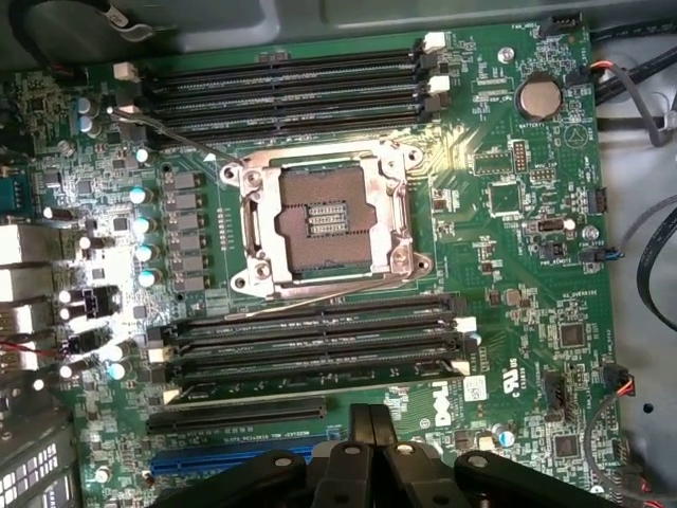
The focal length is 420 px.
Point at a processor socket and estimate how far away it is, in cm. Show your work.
Pixel: (325, 209)
Edge pixels: (242, 228), (407, 211)
Size in the image = √((407 - 242)² + (228 - 211)²) = 166 px
Actual size ≈ 8.3 cm
Depth = focal length × actual size / size in the image = 420 × 8.3 / 166 = 21.0 cm
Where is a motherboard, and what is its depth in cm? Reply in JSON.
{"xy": [372, 228], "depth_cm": 20.9}
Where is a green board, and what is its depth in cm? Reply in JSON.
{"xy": [499, 171], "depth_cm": 21.3}
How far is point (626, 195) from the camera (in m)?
0.22
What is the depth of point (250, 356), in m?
0.21
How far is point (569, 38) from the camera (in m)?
0.21
